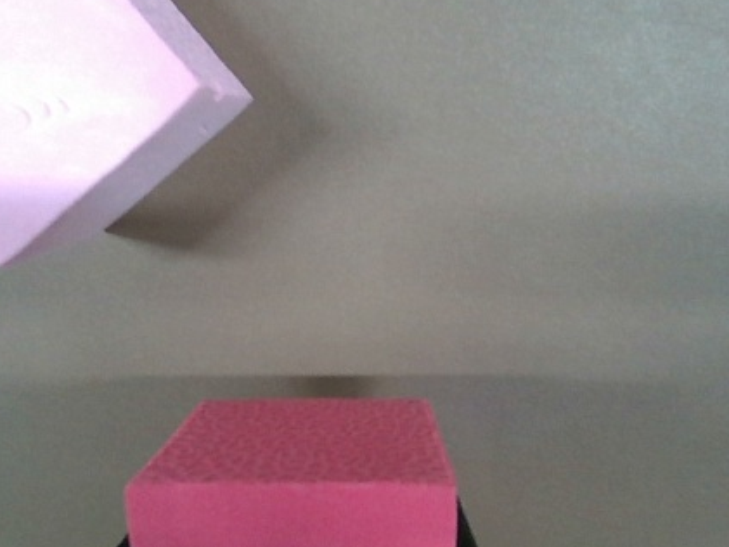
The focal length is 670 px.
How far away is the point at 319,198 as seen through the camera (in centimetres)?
20.2

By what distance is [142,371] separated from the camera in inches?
8.41

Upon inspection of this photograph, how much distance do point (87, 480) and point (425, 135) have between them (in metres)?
0.158

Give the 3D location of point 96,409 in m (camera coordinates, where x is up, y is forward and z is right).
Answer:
(-0.045, 0.217, -0.088)

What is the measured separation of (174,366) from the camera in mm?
213

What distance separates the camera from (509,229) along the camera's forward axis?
20.3 cm

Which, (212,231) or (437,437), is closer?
(437,437)

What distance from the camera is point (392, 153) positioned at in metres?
0.199

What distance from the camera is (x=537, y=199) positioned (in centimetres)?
20.1

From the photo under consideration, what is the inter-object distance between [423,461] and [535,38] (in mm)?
127

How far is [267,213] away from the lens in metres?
0.203

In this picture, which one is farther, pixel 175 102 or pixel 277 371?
pixel 277 371

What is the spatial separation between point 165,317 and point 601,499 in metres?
0.153

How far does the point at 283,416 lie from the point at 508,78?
0.115 m

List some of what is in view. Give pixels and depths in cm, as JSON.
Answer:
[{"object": "red block", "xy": [293, 518], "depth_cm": 11.4}]

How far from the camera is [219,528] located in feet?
0.377

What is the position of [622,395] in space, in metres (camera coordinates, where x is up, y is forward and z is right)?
(-0.039, 0.212, 0.081)
